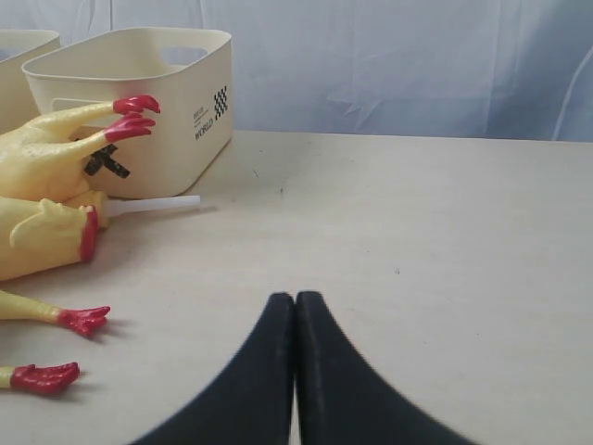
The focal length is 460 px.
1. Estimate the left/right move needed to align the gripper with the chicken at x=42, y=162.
The left-right offset of the chicken at x=42, y=162 with respect to the end effector is 8.7 inches left.
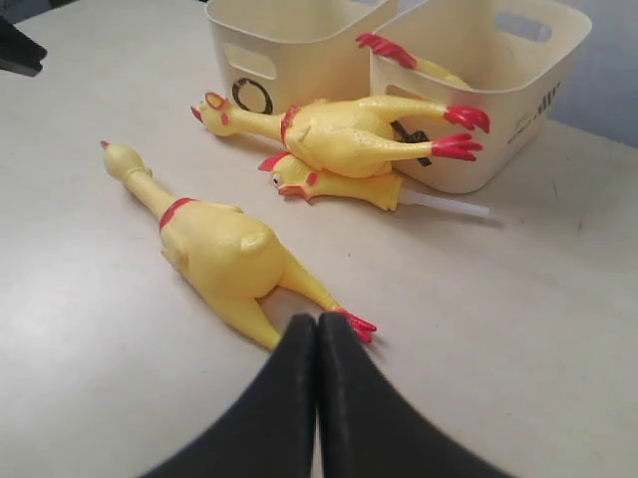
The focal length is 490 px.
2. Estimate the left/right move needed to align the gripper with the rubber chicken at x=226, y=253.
The left-right offset of the rubber chicken at x=226, y=253 with respect to the end effector is 2.8 inches left.
